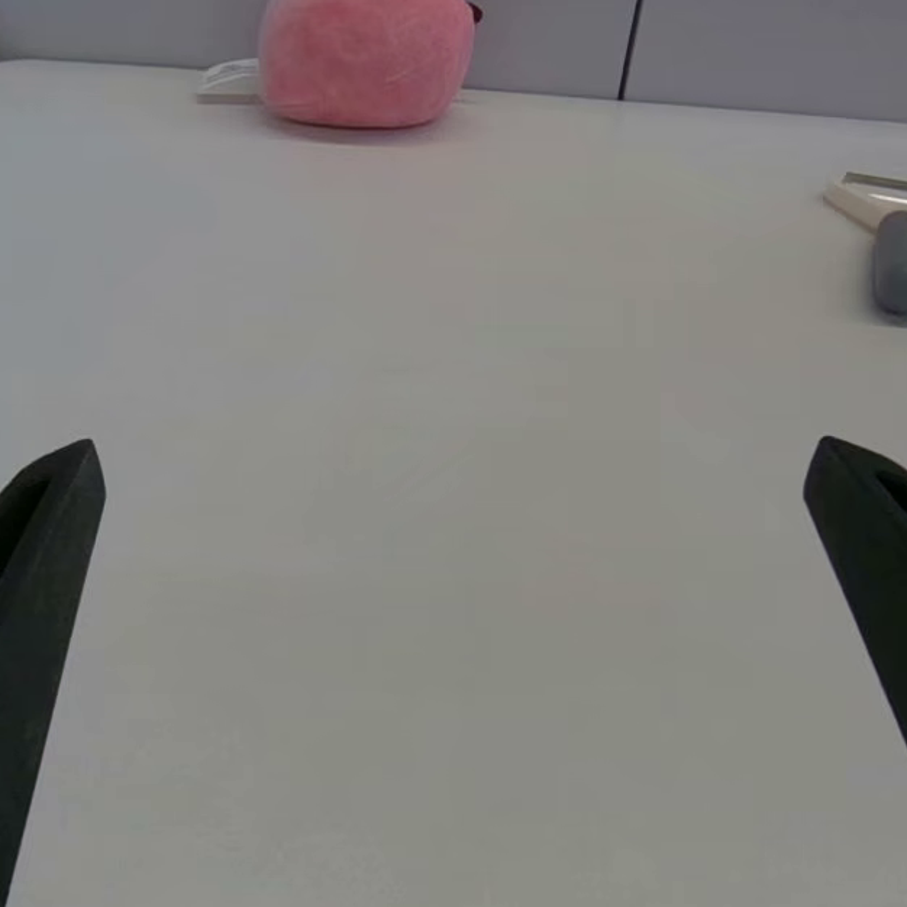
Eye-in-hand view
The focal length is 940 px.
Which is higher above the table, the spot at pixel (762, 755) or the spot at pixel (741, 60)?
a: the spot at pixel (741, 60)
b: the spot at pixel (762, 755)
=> a: the spot at pixel (741, 60)
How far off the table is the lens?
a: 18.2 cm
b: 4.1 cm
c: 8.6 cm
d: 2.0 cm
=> a: 18.2 cm
